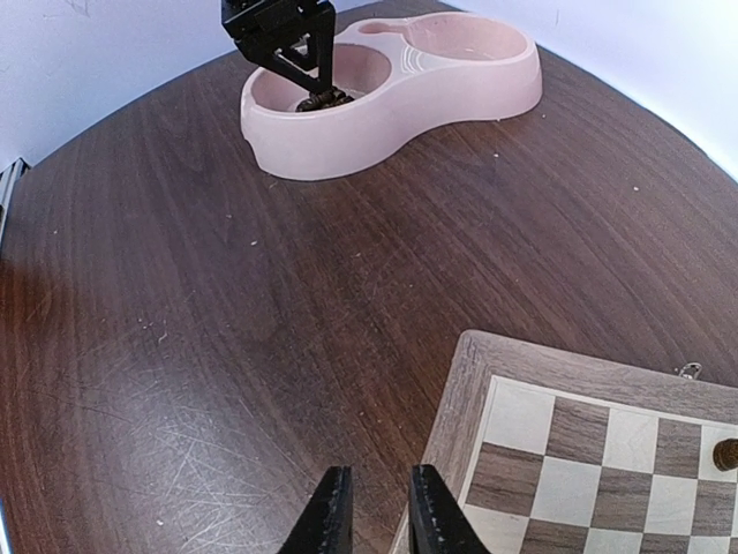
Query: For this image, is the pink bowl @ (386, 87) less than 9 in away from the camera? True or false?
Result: False
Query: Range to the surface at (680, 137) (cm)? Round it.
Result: About 30 cm.
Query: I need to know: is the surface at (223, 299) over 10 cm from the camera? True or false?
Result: True
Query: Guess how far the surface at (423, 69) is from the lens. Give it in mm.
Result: 288 mm, roughly.
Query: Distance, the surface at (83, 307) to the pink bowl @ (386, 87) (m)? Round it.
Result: It comes to 0.30 m.
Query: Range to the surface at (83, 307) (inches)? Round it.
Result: That's 10 in.
